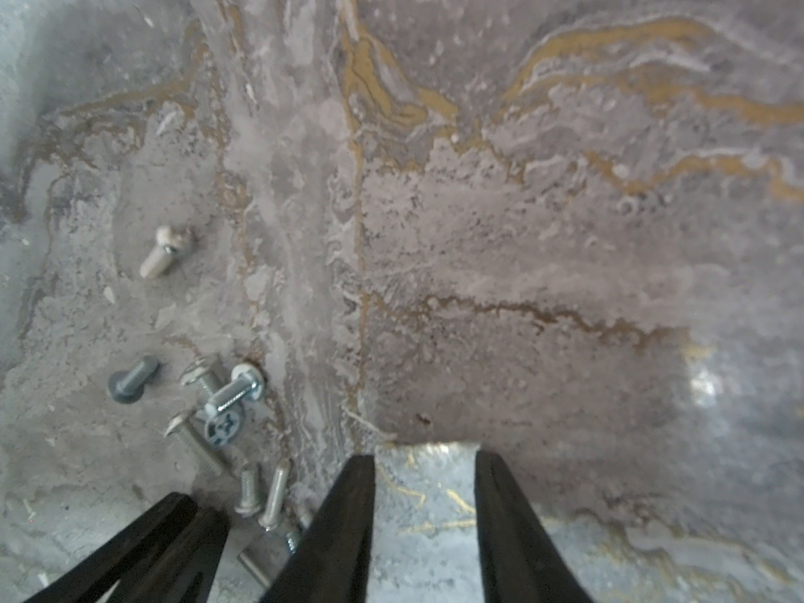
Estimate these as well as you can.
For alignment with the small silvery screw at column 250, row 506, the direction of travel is left.
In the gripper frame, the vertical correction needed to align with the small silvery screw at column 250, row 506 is 40 millimeters down.
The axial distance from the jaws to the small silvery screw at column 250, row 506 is 17 millimeters.
